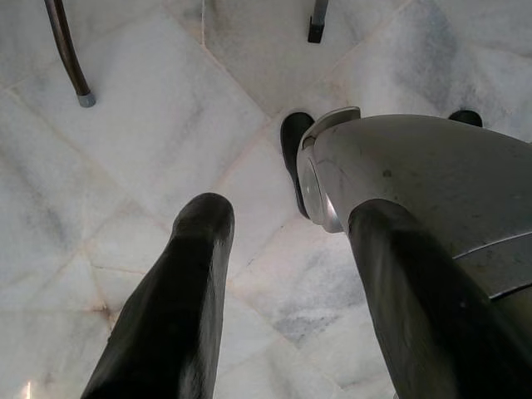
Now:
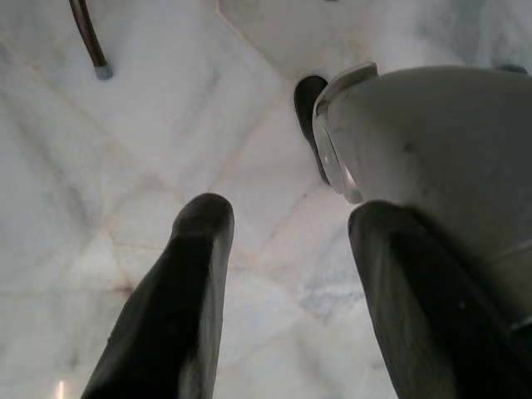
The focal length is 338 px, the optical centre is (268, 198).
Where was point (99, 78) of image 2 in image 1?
[81, 105]
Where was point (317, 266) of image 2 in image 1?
[291, 292]
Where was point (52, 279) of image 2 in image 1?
[27, 299]
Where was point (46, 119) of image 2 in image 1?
[26, 142]
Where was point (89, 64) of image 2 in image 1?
[71, 90]
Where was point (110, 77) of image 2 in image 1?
[93, 104]
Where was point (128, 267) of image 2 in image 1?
[106, 288]
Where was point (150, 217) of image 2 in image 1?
[129, 241]
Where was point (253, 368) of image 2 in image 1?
[226, 387]
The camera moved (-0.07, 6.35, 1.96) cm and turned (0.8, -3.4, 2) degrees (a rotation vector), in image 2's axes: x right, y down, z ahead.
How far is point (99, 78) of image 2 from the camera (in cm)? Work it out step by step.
Match in image 1: (81, 105)
Lens distortion: small
Without the rotation = (81, 105) rotated by (-0.8, 3.4, -2) degrees = (104, 119)
Shift in y = 119 − 78 = 41 px
Pixels from centre = 119 − 198 = -79 px
Depth = (focal length × move down − pixels from centre × move ahead) / shift = (338 × 6.35 − (-79) × 1.96) / 41 = (2146.3 − (-154.84)) / 41 = 2301.14 / 41 = 56.1 cm
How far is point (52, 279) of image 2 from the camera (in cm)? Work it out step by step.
Match in image 1: (27, 299)
Lens distortion: small
Without the rotation = (27, 299) rotated by (-0.8, 3.4, -2) degrees = (59, 308)
Shift in y = 308 − 279 = 29 px
Pixels from centre = 308 − 198 = 110 px
Depth = (focal length × move down − pixels from centre × move ahead) / shift = (338 × 6.35 − 110 × 1.96) / 29 = (2146.3 − 215.6) / 29 = 1930.7 / 29 = 66.6 cm
